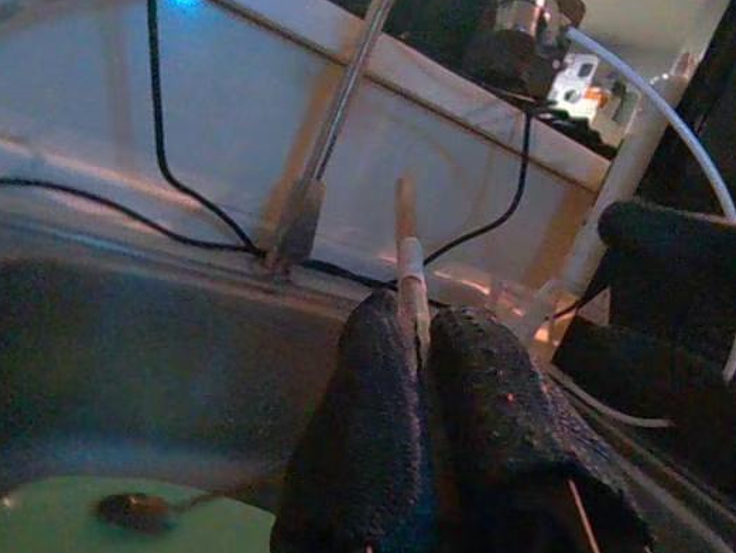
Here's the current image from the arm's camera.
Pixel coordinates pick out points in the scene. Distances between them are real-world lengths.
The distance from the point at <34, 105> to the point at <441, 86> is 348 millimeters.
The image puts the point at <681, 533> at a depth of 394 millimeters.
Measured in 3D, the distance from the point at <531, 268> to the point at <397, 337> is 653 millimeters.
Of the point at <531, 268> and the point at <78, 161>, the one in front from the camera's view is the point at <78, 161>.
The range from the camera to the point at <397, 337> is 78 millimeters.
